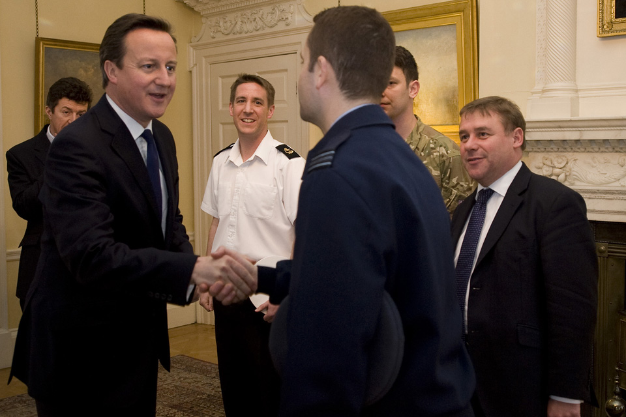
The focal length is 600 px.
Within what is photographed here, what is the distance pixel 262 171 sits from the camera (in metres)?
2.97

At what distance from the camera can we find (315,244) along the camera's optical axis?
3.62 feet

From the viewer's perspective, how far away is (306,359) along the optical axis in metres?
1.10

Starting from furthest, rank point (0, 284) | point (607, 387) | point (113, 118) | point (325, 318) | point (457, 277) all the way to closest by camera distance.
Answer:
point (0, 284) → point (607, 387) → point (457, 277) → point (113, 118) → point (325, 318)

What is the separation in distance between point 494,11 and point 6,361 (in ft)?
13.9

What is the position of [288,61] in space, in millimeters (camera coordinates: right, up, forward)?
(-208, 1253, 5094)

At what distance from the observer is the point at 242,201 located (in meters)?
2.93

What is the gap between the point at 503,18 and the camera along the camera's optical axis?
12.4 ft

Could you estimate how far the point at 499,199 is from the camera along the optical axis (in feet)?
7.19

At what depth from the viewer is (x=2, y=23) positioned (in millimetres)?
4500

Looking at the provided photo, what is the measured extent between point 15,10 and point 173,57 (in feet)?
11.0

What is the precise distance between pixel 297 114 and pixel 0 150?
2.29 meters

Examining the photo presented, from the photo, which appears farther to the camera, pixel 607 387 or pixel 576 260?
pixel 607 387

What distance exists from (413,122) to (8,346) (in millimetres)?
3533

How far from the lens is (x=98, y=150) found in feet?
5.56

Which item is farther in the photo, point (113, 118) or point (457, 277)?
point (457, 277)

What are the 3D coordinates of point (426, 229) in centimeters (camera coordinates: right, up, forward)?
(22, -4, 117)

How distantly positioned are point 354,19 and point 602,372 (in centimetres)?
294

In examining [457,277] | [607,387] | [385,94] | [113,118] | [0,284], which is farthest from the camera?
[0,284]

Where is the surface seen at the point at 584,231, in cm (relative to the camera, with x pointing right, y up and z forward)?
(90, -8, 199)

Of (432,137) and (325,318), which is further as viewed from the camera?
(432,137)

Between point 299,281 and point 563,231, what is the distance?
1199mm

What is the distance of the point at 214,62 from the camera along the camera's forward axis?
5645 millimetres
